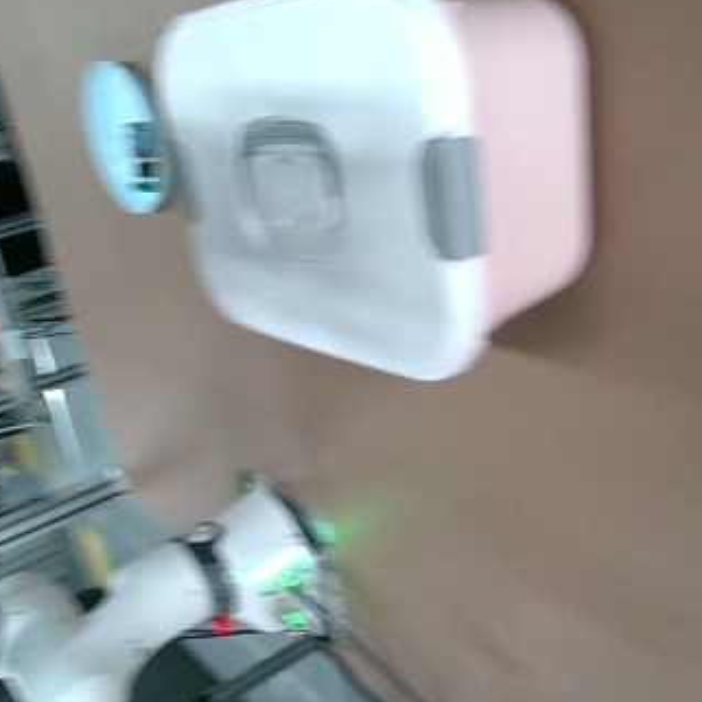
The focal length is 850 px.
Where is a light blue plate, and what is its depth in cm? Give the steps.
Pixel: (130, 156)
Endpoints: (99, 61), (150, 210)
Apparent span = √((150 − 99)² + (210 − 61)²) = 157 px
Physical span ≈ 18.4 cm
Distance from the camera = focal length × physical span / apparent span = 850 × 18.4 / 157 = 99.6 cm
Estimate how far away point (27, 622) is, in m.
0.985
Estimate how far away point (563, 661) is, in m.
0.785
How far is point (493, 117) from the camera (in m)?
0.462
